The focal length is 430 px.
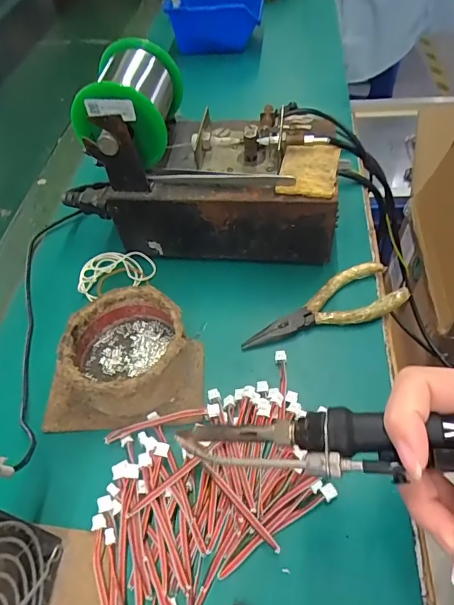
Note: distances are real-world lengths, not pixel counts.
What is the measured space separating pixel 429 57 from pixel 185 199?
1.934 metres

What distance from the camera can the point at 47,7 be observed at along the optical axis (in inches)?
45.87

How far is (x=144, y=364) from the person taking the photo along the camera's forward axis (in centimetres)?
31.1

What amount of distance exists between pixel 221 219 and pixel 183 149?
0.071m

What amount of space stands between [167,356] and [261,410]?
69mm

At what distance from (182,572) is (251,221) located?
0.235 m

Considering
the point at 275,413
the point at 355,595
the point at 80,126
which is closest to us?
the point at 355,595

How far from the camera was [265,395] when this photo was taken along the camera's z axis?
0.952ft

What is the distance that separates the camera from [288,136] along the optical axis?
1.094 feet

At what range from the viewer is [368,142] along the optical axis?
1.102 metres

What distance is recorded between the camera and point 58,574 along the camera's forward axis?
0.238 m

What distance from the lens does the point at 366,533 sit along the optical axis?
23.9cm

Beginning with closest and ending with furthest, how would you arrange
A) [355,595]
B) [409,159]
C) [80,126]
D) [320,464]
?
[320,464] → [355,595] → [80,126] → [409,159]

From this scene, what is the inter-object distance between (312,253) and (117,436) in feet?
0.676

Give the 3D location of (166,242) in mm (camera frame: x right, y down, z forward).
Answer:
(-51, -51, 363)

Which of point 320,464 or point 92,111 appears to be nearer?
point 320,464

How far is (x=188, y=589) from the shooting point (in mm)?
224

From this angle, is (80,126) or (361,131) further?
(361,131)

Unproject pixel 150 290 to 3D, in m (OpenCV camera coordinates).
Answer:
(-0.055, -0.008, 0.305)

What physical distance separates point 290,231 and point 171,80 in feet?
0.517

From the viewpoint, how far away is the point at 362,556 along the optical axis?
235mm

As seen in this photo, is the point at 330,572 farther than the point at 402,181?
No

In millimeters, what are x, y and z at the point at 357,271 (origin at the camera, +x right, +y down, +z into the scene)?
(106, -25, 345)
